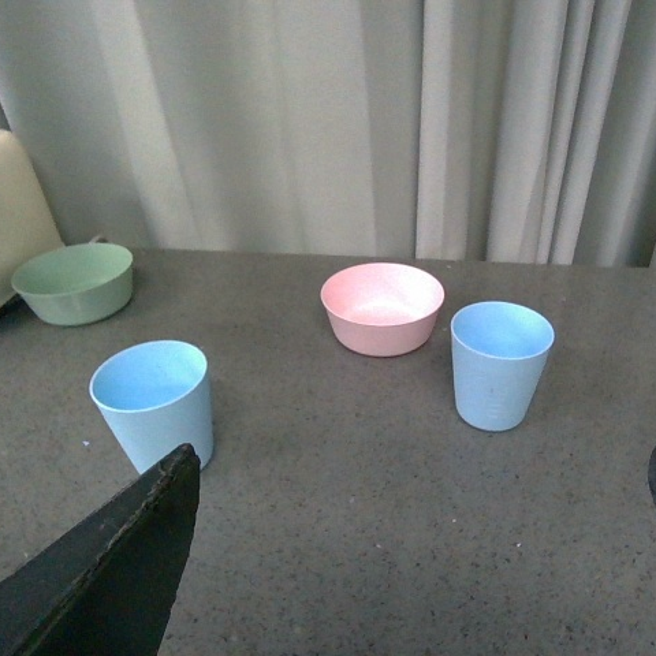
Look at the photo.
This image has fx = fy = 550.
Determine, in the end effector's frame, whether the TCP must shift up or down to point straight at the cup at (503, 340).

down

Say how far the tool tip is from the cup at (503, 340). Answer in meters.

0.371

